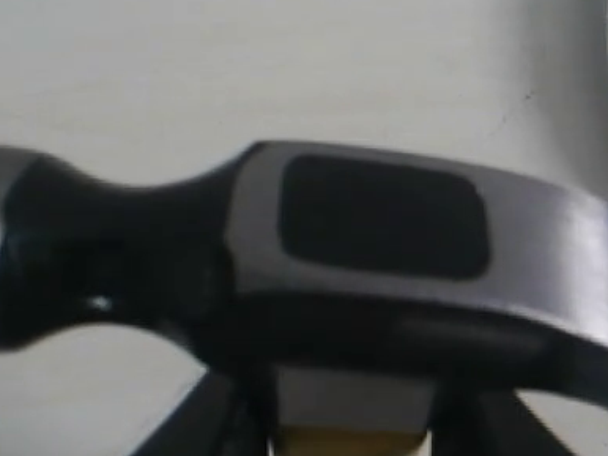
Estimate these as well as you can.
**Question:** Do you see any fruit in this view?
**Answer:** No, there is no fruit in view.

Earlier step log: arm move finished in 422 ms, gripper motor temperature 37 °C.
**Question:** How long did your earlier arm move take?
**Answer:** 422 ms

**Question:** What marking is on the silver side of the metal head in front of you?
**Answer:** It has a plain black rectangle with rounded corners.

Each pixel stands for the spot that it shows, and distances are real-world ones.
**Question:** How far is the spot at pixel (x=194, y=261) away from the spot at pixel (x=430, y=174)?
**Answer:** Somewhere around 2.6 centimetres.

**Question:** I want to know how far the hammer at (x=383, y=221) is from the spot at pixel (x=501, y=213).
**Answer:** About 1.3 centimetres, straight-line.

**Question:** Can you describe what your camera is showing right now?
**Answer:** A close-up of a hammer's black and silver metal head, with dark gripper-like parts below it and a pale, plain surface behind.

